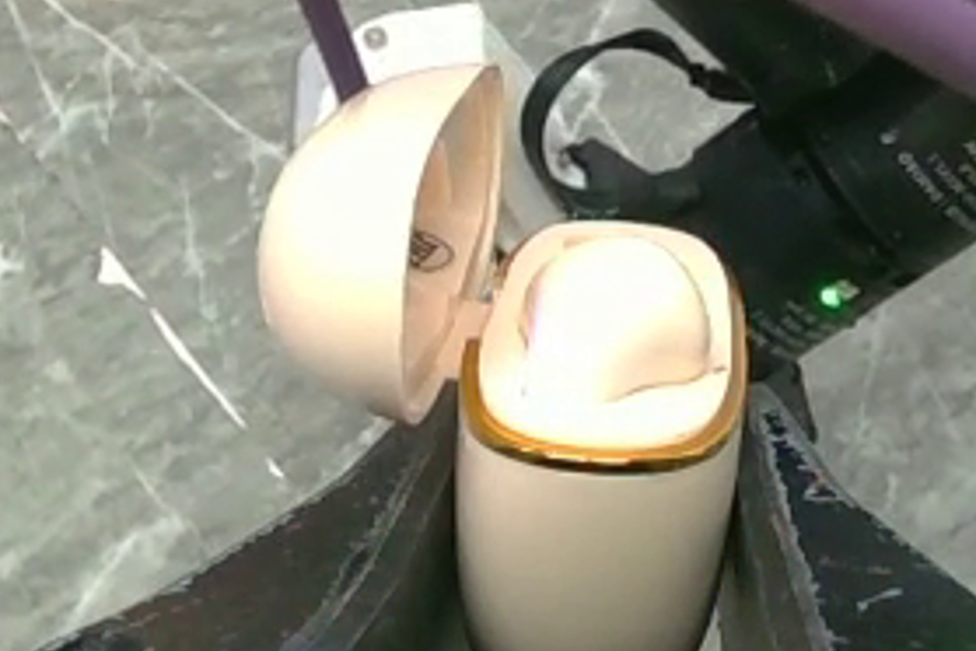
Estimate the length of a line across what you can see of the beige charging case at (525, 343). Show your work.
Physical size ≈ 5.1 cm
Endpoints: (367, 88), (705, 632)
Size in the image = √((705 − 367)² + (632 − 88)²) = 640 px
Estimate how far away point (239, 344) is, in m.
0.474
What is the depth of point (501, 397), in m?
0.102
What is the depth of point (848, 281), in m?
0.315
